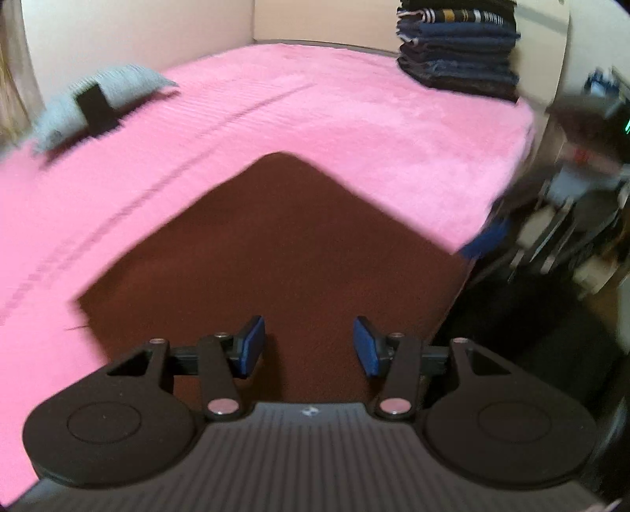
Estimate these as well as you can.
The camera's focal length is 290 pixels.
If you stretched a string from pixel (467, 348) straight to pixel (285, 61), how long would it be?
1056 millimetres
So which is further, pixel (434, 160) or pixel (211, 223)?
pixel (434, 160)
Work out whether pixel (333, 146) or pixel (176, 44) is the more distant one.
pixel (176, 44)
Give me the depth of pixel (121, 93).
562 millimetres
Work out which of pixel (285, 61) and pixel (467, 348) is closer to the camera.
pixel (467, 348)
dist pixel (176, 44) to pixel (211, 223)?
1447 millimetres
